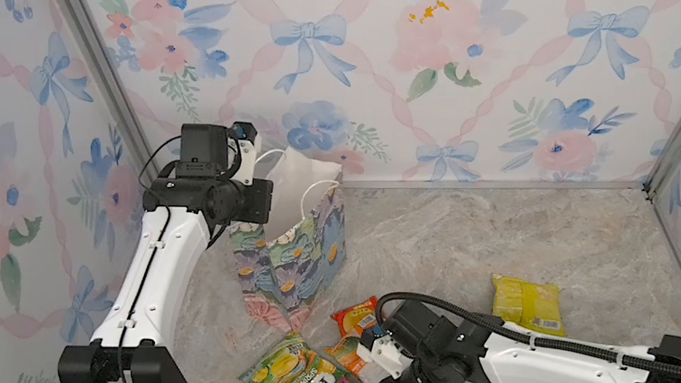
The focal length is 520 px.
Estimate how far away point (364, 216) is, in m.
1.176
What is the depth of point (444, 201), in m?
1.207
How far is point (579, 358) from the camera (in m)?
0.531
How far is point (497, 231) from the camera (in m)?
1.150
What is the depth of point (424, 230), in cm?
114.9
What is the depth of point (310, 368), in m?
0.908
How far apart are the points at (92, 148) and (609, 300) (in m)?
1.061
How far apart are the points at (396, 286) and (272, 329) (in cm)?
25.9
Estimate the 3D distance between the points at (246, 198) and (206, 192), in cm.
14.8
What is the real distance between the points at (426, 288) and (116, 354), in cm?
68.1
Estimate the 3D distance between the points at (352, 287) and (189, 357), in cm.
33.4
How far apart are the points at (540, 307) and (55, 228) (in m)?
0.869
